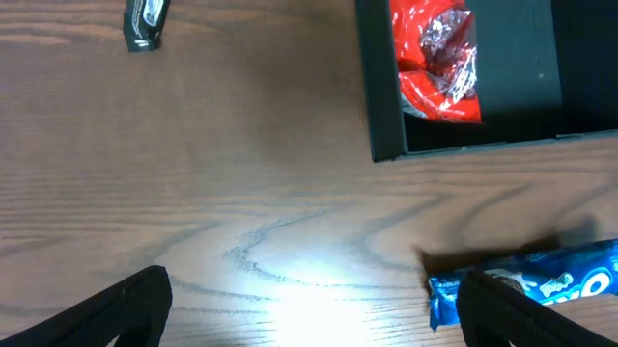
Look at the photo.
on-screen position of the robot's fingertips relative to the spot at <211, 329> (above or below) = above
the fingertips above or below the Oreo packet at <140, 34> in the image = below
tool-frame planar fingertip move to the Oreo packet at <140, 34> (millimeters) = 150 left, then 63 up
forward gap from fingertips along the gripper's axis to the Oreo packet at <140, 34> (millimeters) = 228
